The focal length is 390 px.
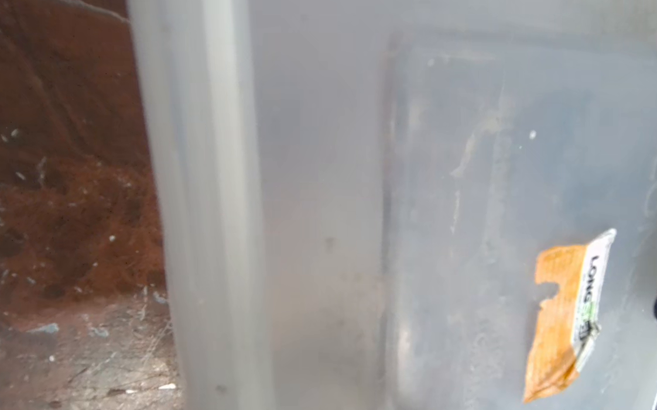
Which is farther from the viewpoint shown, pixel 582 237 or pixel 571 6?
pixel 582 237

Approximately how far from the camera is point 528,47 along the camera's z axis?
0.089 m

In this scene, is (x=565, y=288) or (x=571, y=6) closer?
(x=571, y=6)

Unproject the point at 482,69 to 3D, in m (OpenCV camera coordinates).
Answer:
(0.032, -0.026, 0.084)

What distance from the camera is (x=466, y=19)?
80 millimetres

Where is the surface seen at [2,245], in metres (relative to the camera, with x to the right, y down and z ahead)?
(-0.090, 0.011, 0.109)

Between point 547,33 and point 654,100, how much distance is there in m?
0.053

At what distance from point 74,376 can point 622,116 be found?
17.8cm

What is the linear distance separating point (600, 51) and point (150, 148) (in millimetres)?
125

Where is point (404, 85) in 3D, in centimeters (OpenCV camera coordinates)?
(1.5, -2.1, 7.9)

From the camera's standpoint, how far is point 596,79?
0.336ft

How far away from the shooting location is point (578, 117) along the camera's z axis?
4.02 inches

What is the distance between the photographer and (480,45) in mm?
83

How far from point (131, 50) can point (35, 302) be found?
0.074 metres

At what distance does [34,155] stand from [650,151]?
176 millimetres

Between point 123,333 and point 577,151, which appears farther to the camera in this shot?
point 123,333

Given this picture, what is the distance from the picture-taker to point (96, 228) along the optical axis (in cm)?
11.9

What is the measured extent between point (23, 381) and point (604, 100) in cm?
18.1

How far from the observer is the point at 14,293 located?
112 mm

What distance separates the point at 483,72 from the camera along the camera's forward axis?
85 millimetres

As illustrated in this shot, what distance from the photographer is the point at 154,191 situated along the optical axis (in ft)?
0.411
